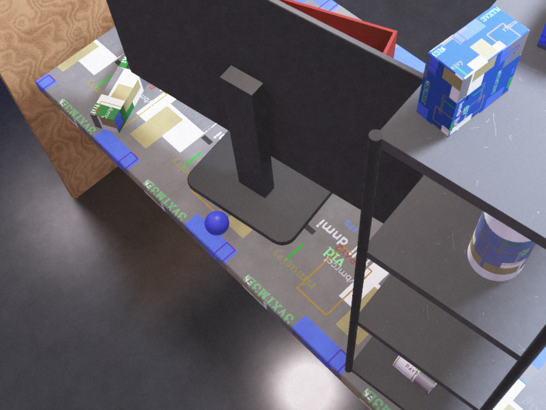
the ball at pixel 216,223 / the box at pixel 470,70 distance ... 28 in
distance from camera to the box at pixel 470,70 ... 19 in
distance from camera to the monitor at pixel 273,104 ... 39 in
3D distance between the monitor at pixel 273,104 and the spot at 289,350 ... 36 in
distance camera to the ball at pixel 216,223 ... 45 in
nearer to lens (the spot at 452,186 / the spot at 164,207) ... the spot at 452,186
